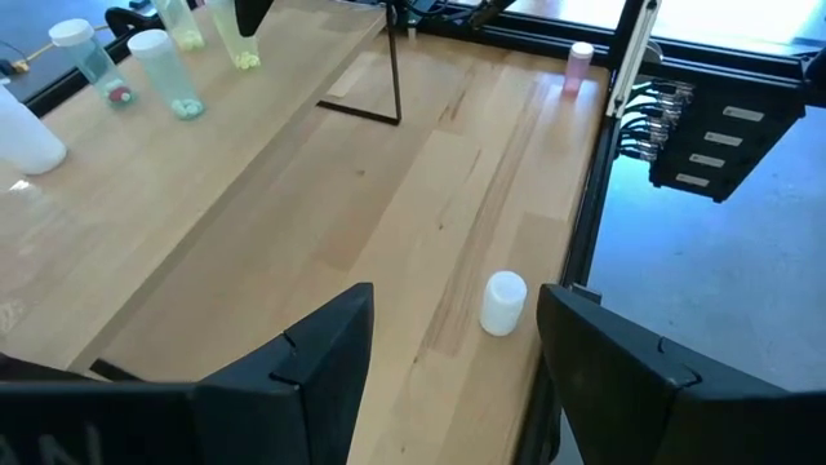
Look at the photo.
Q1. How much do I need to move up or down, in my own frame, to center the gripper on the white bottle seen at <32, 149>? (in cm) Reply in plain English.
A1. Shift 1.4 cm up to line up.

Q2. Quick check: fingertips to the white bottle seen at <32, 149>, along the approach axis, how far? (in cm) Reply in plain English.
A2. Approximately 19.5 cm.

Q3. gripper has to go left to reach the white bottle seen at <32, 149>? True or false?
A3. True.

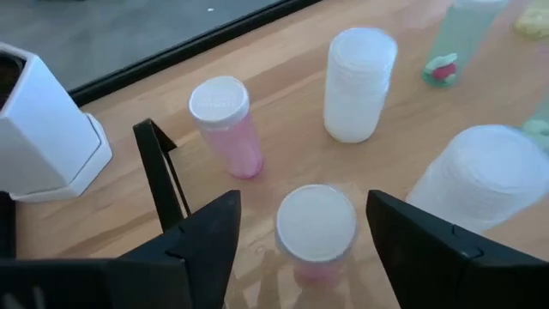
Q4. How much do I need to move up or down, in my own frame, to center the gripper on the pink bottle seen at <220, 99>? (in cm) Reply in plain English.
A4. Shift 3.7 cm up to line up.

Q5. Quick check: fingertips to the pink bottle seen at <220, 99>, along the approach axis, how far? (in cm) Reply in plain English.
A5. Approximately 2.8 cm.

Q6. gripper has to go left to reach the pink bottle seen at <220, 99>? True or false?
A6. True.

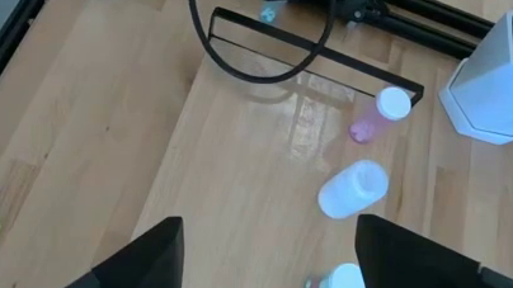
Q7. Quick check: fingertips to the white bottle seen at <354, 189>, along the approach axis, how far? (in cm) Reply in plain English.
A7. Approximately 17.7 cm.

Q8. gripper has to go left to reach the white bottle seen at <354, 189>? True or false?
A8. False.

